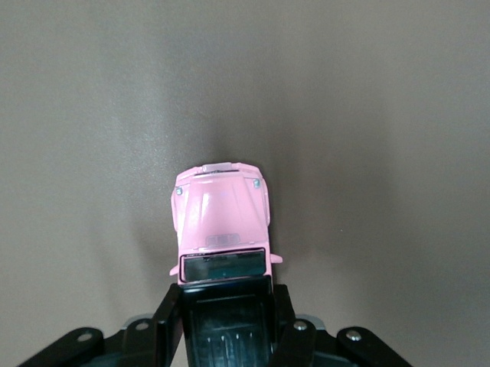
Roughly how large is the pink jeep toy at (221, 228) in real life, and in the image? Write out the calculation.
True size ≈ 6.0 cm
Edges: (215, 163), (227, 278)
Size in pixels = sqrt((227 - 215)^2 + (278 - 163)^2) = 116 px
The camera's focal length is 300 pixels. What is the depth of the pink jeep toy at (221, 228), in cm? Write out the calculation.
Distance = focal length * true size / size in pixels = 300 * 6.0 / 116 = 15.5 cm
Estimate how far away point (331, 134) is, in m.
0.176
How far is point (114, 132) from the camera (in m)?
0.167
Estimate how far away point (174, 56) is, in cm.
16.4
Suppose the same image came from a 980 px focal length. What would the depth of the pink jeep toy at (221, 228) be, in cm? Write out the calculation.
Distance = focal length * true size / size in pixels = 980 * 6.0 / 116 = 50.7 cm
